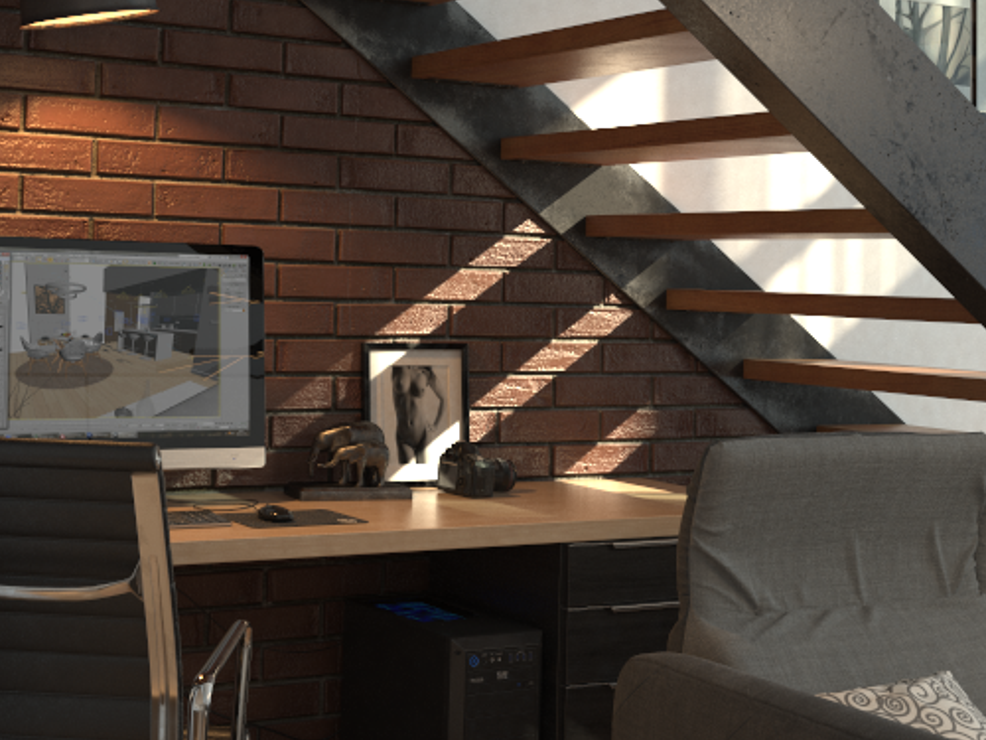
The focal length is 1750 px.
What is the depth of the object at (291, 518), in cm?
342.4
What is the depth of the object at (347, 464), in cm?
379.9
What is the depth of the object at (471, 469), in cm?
392.1
